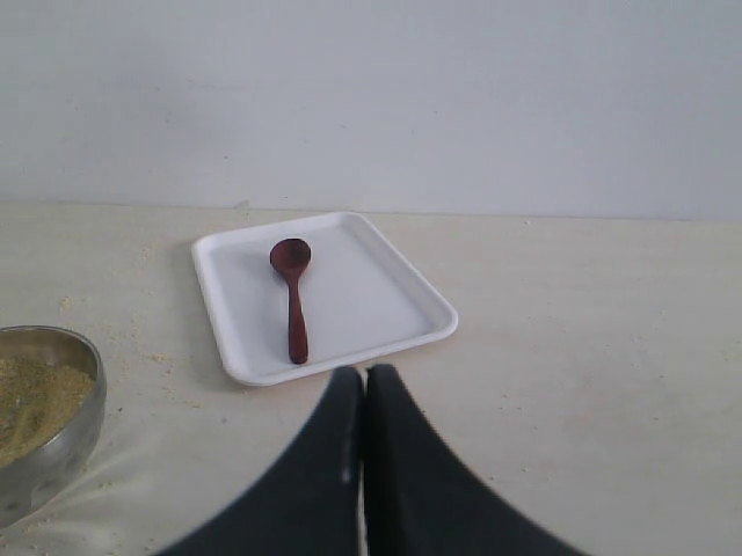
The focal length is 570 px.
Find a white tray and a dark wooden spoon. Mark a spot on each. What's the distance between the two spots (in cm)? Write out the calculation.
White tray: pixel (369, 306), depth: about 51.7 cm
Dark wooden spoon: pixel (292, 254), depth: about 57.4 cm
Gap in the image plane: about 9.0 cm
Depth gap = 57.4 - 51.7 = 5.7 cm
Distance = sqrt(gap in the image plane^2 + depth gap^2) = sqrt(9.0^2 + 5.7^2) = 10.7 cm
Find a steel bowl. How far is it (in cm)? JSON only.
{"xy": [37, 475], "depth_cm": 29.3}
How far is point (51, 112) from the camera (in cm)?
66.9
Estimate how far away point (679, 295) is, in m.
0.530
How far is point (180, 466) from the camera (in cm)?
36.3
